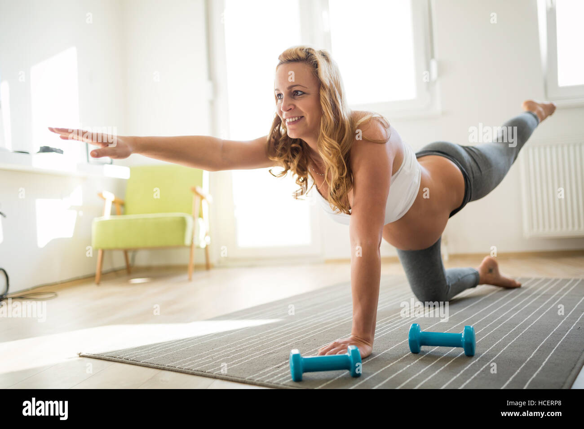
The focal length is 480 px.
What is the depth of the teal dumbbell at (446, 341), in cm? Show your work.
Endpoints: (408, 338), (476, 341)
Physical size ≈ 16.8 cm
Size in the image = √((476 − 408)² + (341 − 338)²) = 68 px
Distance from the camera = focal length × physical size ÷ size in the image = 480 × 16.8 ÷ 68 = 118.6 cm
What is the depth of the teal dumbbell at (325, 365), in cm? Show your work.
Endpoints: (289, 365), (361, 361)
Physical size ≈ 15.5 cm
Size in the image = √((361 − 289)² + (365 − 361)²) = 72 px
Distance from the camera = focal length × physical size ÷ size in the image = 480 × 15.5 ÷ 72 = 103.3 cm
